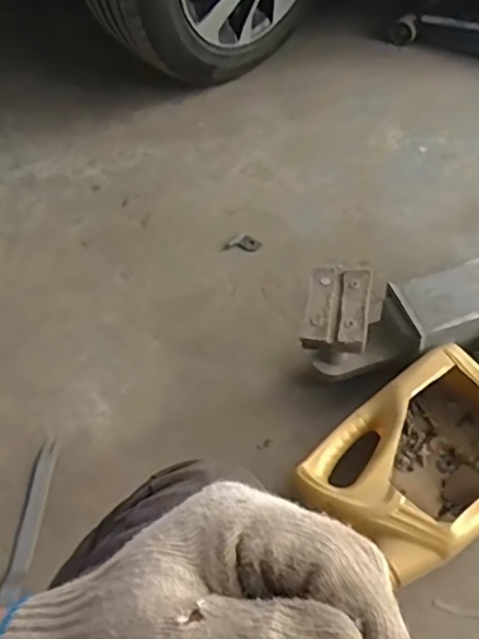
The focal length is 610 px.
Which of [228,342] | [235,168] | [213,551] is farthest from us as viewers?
[235,168]

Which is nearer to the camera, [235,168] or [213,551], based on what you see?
[213,551]

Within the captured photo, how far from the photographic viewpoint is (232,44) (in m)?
1.293

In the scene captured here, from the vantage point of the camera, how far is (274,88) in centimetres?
138.4

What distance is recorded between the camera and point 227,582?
197 mm

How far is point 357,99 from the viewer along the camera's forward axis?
134.4cm

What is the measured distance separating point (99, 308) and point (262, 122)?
0.584 metres

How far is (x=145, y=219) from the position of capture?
3.596 ft

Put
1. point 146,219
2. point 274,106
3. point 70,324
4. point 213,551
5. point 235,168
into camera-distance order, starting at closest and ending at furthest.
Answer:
point 213,551 < point 70,324 < point 146,219 < point 235,168 < point 274,106

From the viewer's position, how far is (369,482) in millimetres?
744

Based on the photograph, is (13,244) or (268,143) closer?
(13,244)

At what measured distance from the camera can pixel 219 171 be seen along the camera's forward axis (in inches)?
47.21

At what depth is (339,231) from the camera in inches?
43.10

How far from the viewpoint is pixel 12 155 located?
1.250 metres

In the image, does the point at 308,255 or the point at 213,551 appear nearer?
the point at 213,551

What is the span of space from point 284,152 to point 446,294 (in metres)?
0.514

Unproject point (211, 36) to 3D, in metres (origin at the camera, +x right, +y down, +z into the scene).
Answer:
(-0.057, -0.581, 1.244)

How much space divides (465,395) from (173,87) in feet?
2.907

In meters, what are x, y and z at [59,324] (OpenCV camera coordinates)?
(-0.283, 0.006, 0.994)

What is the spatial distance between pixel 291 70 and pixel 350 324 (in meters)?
0.859

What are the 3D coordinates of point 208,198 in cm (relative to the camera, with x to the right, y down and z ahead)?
(-5.7, -22.7, 114.8)

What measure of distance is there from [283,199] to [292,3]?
52.5cm

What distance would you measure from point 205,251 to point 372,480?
50.4 centimetres
